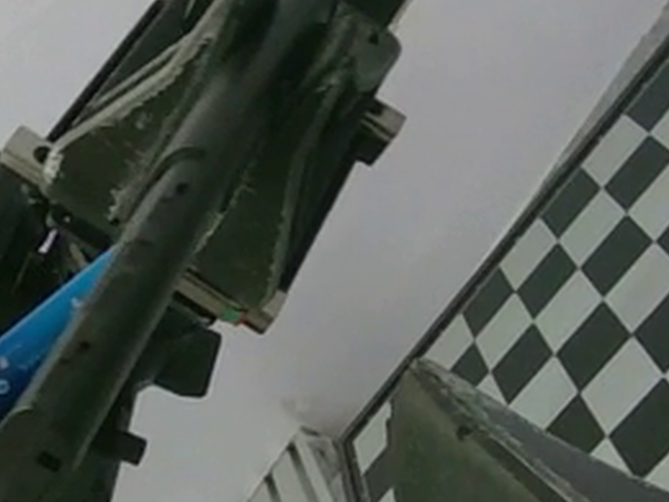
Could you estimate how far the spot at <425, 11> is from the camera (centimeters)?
Approximately 75.9 cm.

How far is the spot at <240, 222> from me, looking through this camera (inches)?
Somewhere near 9.6 in.

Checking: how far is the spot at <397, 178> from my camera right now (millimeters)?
Close to 790 mm.

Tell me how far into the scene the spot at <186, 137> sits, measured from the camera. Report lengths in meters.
That's 0.188 m.

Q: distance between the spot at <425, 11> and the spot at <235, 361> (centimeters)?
Straight line: 27.4 cm.

